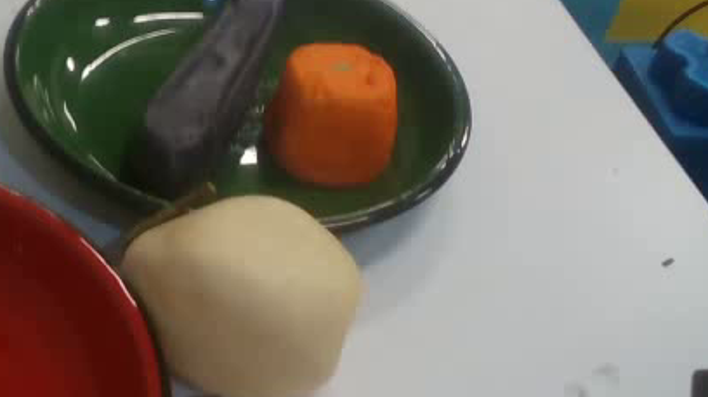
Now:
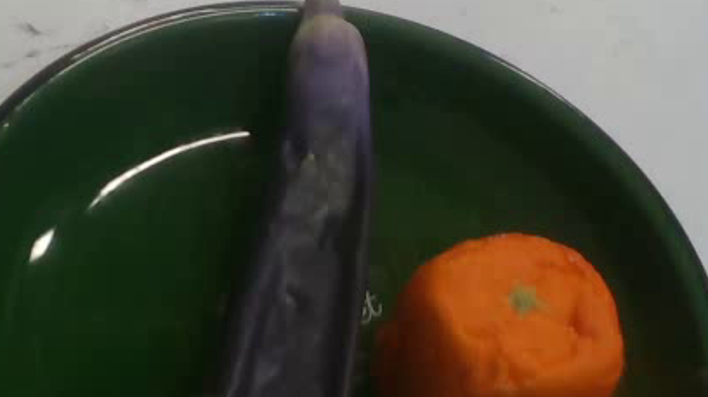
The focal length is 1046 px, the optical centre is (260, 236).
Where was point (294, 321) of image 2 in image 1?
[212, 66]
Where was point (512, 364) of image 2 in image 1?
[326, 88]
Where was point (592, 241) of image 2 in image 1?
[413, 88]
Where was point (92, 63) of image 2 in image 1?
out of view
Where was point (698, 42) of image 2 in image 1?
[525, 24]
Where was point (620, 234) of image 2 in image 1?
[427, 80]
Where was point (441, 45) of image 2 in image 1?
out of view
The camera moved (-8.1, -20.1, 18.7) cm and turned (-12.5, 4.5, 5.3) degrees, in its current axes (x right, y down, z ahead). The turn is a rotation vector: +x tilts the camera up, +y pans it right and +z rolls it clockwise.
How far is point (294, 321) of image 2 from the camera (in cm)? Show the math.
Same point in image 1: (212, 66)
Lens distortion: small
Without the rotation = (212, 66) rotated by (12.5, -4.5, -5.3) degrees = (96, -173)
Shift in y = -173 − 321 = -494 px
Pixels from centre = -173 − 236 = -409 px
Depth = (focal length × move down − pixels from centre × move ahead) / shift = (1046 × (-20.1) − (-409) × 18.7) / (-494) = (-21024.6 − (-7648.3)) / (-494) = -13376.3 / (-494) = 27.1 cm
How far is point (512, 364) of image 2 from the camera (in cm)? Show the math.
Same point in image 1: (326, 88)
Lens distortion: small
Without the rotation = (326, 88) rotated by (12.5, -4.5, -5.3) degrees = (219, -158)
Shift in y = -158 − 364 = -522 px
Pixels from centre = -158 − 236 = -394 px
Depth = (focal length × move down − pixels from centre × move ahead) / shift = (1046 × (-20.1) − (-394) × 18.7) / (-522) = (-21024.6 − (-7367.8)) / (-522) = -13656.8 / (-522) = 26.2 cm
